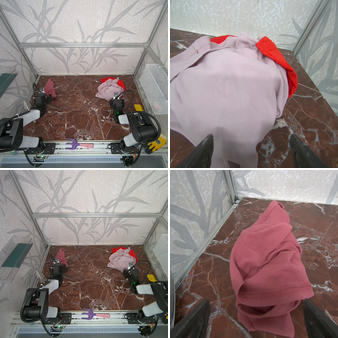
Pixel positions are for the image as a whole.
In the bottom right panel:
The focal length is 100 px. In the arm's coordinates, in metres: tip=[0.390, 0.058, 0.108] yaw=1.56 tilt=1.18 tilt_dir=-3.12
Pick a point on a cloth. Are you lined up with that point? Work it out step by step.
Cloth: at (266, 259)
Spot straight below the gripper: (261, 320)
Gap right in the image ≈ 0.014 m
Gap up in the image ≈ 0.085 m
Image right, in the arm's axes = (cos(yaw), sin(yaw)) = (cos(1.56), sin(1.56)) = (0.011, 1.000)
Image up, in the arm's axes = (-sin(yaw), cos(yaw)) = (-1.000, 0.011)
Move = gap right * image right + gap up * image up = 0.014 * (0.011, 1.000) + 0.085 * (-1.000, 0.011) = (-0.085, 0.015) m
Target = tip + move = (0.390, 0.058) + (-0.085, 0.015) = (0.305, 0.073) m
Length of the move = sqrt((-0.085)^2 + 0.015^2) = 0.086 m
Lined up (within 0.02 m)? 0.086 >= 0.02, so no
